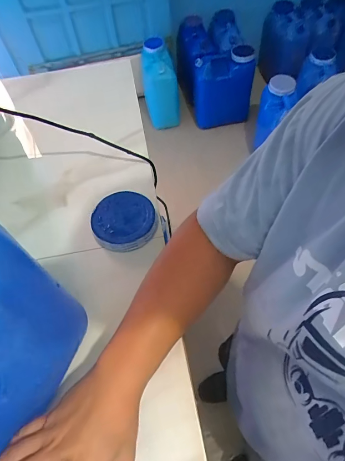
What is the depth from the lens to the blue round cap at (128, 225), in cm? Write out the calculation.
Opposite edges: (90, 220), (158, 220)
Actual size across the line of sight ≈ 12.7 cm
Size in pixels = 158 - 90 = 68 px
Focal length ≈ 320 px
Depth = focal length × actual size / size in pixels = 320 × 12.7 / 68 = 59.8 cm
